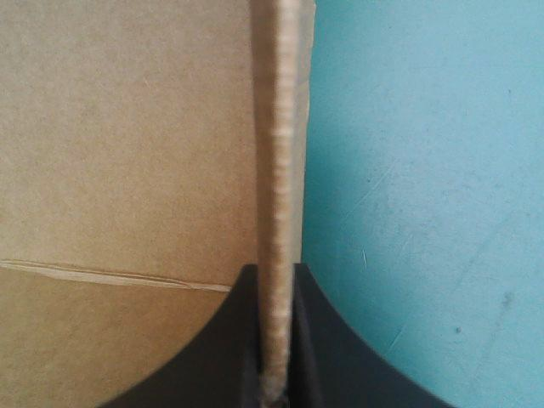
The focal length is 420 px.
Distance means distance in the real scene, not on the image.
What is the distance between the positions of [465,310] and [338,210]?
0.108 metres

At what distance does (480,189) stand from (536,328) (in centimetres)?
9.5

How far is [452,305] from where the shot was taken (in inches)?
11.32

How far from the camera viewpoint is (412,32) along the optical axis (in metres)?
0.326

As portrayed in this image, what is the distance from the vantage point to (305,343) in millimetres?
80

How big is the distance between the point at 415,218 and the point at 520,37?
0.152 m

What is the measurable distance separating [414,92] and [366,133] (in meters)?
0.047

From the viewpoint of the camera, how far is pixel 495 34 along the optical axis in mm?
312

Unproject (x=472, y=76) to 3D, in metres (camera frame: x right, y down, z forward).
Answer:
(0.147, -0.079, 0.311)

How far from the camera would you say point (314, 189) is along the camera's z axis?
32.3 centimetres

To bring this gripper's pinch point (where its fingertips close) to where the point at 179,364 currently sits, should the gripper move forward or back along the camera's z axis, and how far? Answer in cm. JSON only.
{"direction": "back", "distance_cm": 5.0}

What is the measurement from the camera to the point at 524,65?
303 mm

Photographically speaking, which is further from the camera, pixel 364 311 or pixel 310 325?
pixel 364 311

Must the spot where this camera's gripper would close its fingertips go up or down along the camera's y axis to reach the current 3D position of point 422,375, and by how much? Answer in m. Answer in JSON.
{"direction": "down", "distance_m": 0.096}

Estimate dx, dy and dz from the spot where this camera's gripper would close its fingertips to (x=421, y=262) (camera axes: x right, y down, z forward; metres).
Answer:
(0.104, 0.023, 0.174)

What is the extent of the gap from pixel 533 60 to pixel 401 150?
0.111 meters

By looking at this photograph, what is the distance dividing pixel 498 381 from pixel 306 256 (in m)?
0.147

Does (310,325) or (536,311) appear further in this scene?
(536,311)

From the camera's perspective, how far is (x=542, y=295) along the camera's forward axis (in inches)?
10.87

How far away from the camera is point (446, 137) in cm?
30.7

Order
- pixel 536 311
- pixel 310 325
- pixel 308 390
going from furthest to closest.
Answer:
pixel 536 311 → pixel 310 325 → pixel 308 390

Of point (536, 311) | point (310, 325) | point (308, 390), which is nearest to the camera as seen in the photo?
point (308, 390)

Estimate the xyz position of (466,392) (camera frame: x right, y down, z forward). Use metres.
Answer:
(0.127, 0.136, 0.276)

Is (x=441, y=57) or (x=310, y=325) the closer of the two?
(x=310, y=325)

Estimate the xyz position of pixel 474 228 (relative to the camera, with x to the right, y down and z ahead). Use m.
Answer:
(0.141, 0.030, 0.293)

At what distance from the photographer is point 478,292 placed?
28.5cm

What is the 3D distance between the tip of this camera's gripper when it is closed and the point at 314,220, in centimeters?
19.9
